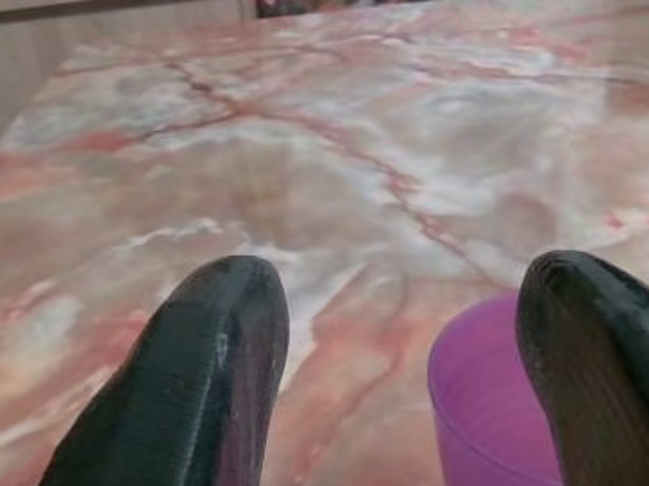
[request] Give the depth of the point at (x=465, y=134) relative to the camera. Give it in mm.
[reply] 520 millimeters
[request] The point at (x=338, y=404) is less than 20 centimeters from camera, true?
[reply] no
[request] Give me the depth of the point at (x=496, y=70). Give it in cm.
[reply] 64.2 centimeters
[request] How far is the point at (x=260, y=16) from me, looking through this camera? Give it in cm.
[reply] 137.1 centimeters
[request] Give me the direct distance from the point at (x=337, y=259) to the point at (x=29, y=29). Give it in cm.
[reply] 96.0 centimeters
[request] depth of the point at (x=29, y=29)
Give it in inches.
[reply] 45.2 inches
